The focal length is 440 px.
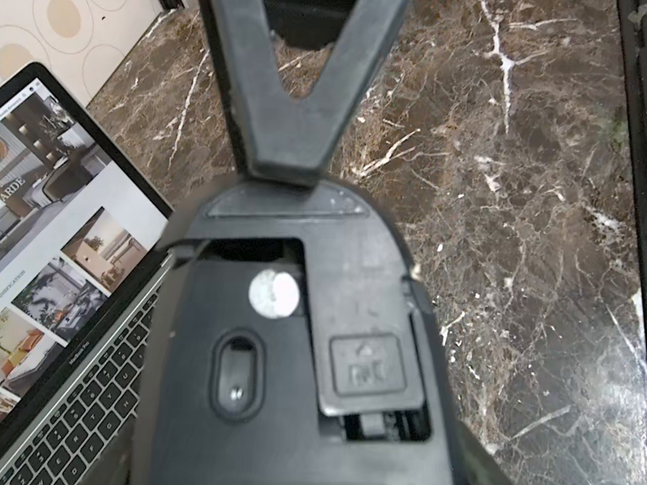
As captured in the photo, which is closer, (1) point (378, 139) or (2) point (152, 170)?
(1) point (378, 139)

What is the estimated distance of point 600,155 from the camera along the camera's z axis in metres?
0.409

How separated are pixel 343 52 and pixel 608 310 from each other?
0.330 m

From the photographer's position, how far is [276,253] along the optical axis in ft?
0.296

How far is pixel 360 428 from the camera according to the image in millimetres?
78

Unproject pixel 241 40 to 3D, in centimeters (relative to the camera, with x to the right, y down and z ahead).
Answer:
(-1.8, -4.2, 9.2)

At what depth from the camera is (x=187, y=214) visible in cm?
8.6

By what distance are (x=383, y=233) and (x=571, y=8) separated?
22.47 inches

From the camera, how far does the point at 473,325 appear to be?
0.359m

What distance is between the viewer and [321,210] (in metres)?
0.089

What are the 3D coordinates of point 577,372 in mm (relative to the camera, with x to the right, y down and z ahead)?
(173, 82, 328)

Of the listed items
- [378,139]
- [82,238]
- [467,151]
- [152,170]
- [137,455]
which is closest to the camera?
[137,455]

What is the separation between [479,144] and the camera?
44.5 cm

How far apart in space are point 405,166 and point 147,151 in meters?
0.339

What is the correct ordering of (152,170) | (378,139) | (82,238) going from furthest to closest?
1. (152,170)
2. (378,139)
3. (82,238)

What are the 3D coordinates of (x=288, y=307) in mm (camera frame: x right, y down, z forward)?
(-7, 11, 83)

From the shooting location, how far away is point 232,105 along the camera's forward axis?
96 mm

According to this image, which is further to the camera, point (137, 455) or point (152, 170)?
point (152, 170)

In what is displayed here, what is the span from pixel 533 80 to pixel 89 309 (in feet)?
1.642

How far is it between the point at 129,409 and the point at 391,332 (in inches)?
14.19

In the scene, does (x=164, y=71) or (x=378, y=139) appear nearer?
(x=378, y=139)

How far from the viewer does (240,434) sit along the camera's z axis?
7.3cm

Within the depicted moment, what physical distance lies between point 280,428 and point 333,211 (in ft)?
0.125
